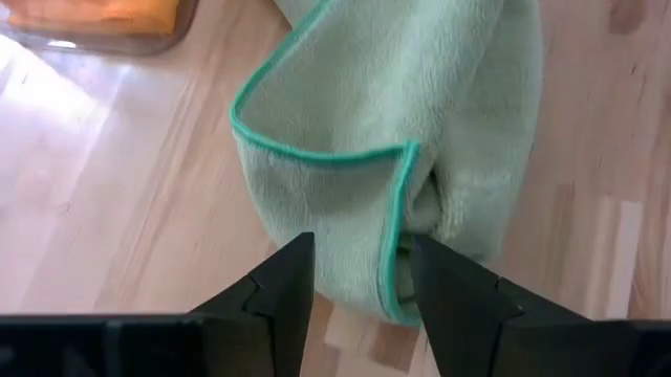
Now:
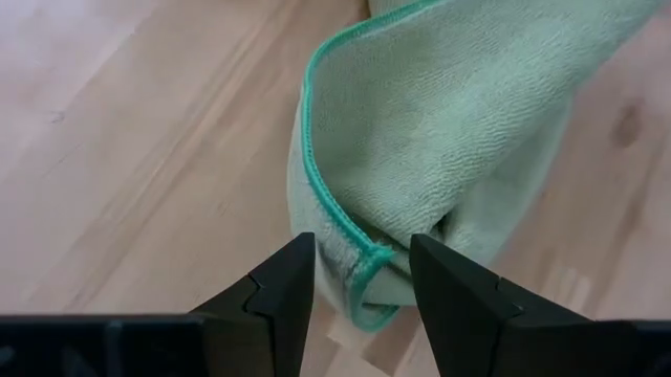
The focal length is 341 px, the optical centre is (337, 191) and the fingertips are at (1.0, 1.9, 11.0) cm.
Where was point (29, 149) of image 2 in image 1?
[51, 237]
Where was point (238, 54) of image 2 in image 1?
[184, 108]
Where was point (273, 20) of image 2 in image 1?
[205, 68]
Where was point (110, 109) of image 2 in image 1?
[100, 188]
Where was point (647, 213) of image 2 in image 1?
out of view
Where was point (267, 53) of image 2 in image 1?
[208, 97]
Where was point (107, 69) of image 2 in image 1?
[91, 159]
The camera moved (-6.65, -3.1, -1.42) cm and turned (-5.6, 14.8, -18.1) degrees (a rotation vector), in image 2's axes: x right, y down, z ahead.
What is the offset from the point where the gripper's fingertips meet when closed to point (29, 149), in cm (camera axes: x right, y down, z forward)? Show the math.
In image 1: (51, 237)
Lens distortion: small
Without the rotation = (51, 237) rotated by (5.6, -14.8, 18.1) degrees = (-142, 75)
Shift in x = -142 - 29 = -171 px
Pixels from centre = -142 - 337 = -479 px
Depth = (focal length · move right - pixels from centre · move ahead) / shift = (341 · (-6.65) - (-479) · (-1.42)) / (-171) = (-2267.65 - 680.18) / (-171) = -2947.83 / (-171) = 17.2 cm
Right of the camera ≈ -15.8 cm
Down from the camera ≈ -2.2 cm
Offset = (right, down, depth) - fingertips = (-15.8, -2.2, 17.2) - (1.0, 1.9, 11.0) = (-16.8, -4.1, 6.2) cm
Between the fingers? no
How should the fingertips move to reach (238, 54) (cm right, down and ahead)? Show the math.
In image 1: (184, 108)
Lens distortion: small
Without the rotation = (184, 108) rotated by (5.6, -14.8, 18.1) degrees = (103, -13)
Shift in x = 103 - 238 = -135 px
Pixels from centre = 103 - 337 = -234 px
Depth = (focal length · move right - pixels from centre · move ahead) / shift = (341 · (-6.65) - (-234) · (-1.42)) / (-135) = (-2267.65 - 332.28) / (-135) = -2599.93 / (-135) = 19.3 cm
Right of the camera = (x - centre x) · depth / focal length = (238 - 337) · 19.3 / 341 = -5.6 cm
Down from the camera = (y - centre y) · depth / focal length = (54 - 191) · 19.3 / 341 = -7.8 cm
Offset = (right, down, depth) - fingertips = (-5.6, -7.8, 19.3) - (1.0, 1.9, 11.0) = (-6.6, -9.7, 8.3) cm
Between the fingers? no
